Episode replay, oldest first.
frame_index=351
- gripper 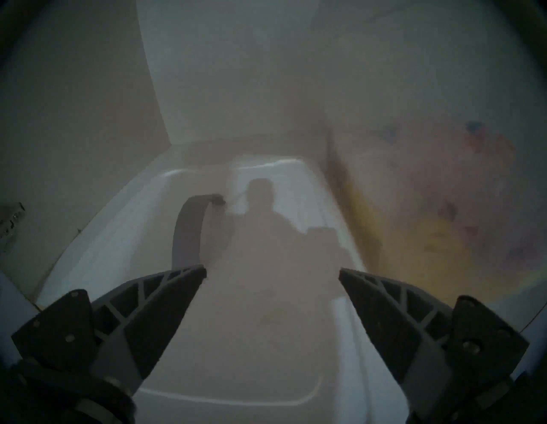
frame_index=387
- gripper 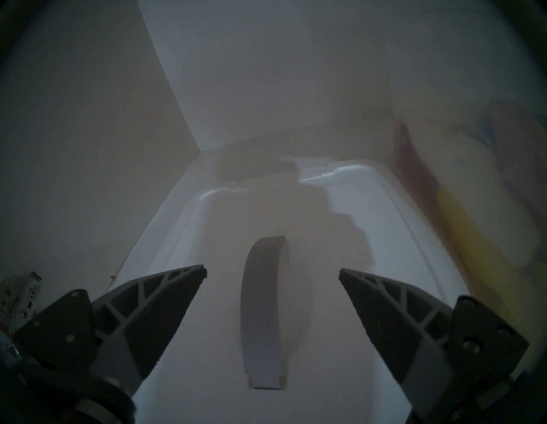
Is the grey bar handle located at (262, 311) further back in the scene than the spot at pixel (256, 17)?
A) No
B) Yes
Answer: A
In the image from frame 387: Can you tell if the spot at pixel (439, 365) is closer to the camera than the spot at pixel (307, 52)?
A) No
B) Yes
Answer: B
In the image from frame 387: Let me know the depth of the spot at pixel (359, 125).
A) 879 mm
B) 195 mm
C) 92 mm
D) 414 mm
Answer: D
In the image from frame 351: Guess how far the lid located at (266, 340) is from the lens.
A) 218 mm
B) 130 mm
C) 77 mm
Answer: B
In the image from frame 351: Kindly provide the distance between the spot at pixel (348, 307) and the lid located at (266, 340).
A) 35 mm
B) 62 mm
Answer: B
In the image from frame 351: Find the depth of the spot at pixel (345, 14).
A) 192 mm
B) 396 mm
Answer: B
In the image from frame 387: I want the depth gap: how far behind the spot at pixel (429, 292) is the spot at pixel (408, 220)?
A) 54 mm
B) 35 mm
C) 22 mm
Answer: A
